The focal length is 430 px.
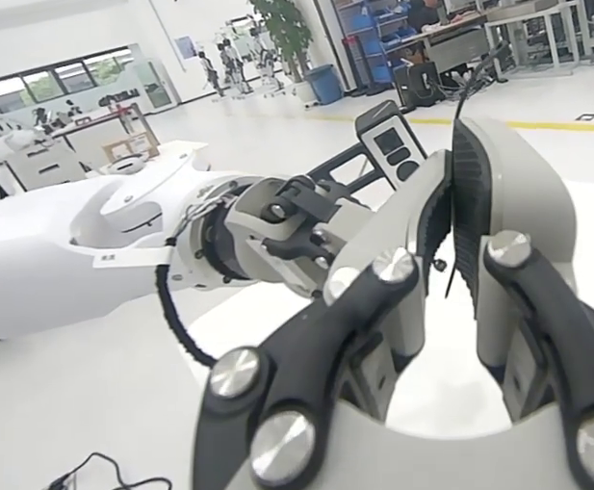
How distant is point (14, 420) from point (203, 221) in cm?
225.3

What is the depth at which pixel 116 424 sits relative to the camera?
6.335 ft

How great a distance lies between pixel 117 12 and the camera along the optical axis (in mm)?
7103

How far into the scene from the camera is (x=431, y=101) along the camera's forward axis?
374.3cm

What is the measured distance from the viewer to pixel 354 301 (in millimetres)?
84

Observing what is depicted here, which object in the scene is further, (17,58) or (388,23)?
(17,58)

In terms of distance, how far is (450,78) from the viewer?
3.71 m

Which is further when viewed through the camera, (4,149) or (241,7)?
(241,7)

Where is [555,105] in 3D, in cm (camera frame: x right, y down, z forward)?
(179.6, -95.8, 259.6)

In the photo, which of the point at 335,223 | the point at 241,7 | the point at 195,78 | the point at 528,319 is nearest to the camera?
the point at 528,319

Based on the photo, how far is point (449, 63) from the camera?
3581mm

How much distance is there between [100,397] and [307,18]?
368.5 centimetres

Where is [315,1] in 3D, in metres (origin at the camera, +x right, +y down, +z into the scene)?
(0.117, -2.367, 4.016)

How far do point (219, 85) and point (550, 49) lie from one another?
5.09 m

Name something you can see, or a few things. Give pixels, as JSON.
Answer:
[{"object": "zip tie", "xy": [454, 270]}]

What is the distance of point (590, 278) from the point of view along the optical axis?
0.45 m

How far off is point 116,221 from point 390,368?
313 mm

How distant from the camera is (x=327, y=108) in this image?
15.900 feet
